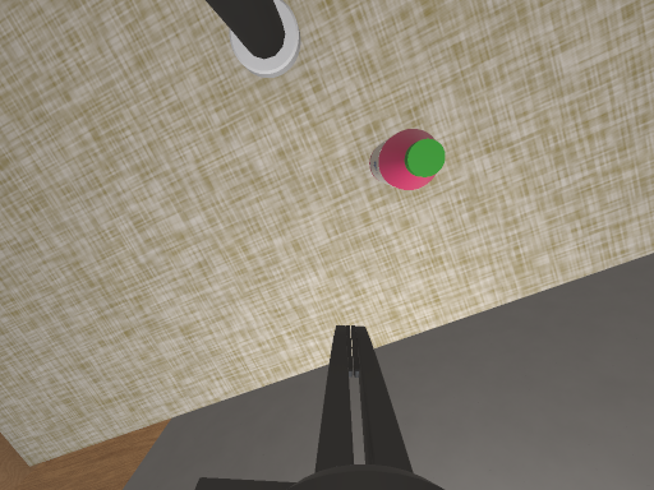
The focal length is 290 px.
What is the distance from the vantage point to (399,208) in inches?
17.05

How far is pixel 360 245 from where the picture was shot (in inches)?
17.76

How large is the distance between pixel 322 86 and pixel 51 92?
39.2 cm

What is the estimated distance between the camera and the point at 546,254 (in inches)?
17.27

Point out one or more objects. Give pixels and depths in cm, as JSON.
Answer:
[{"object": "bottle", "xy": [417, 160], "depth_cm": 23.5}]

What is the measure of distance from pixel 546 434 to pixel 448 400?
17.1 cm

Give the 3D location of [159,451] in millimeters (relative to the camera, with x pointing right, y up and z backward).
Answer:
(-500, -614, -862)

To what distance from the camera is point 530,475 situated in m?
0.440

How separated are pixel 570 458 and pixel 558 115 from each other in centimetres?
50.4

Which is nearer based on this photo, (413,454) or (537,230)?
(537,230)

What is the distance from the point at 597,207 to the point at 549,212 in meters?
0.065

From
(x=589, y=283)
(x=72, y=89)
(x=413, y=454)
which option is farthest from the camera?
(x=589, y=283)

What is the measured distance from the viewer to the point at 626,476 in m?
0.395

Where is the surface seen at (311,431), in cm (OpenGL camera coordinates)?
(-3.8, -44.7, -69.1)

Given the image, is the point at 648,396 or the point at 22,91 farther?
the point at 648,396

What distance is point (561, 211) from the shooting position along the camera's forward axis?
16.59 inches

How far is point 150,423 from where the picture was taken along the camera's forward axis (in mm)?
565

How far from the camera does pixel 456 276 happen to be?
0.455 m
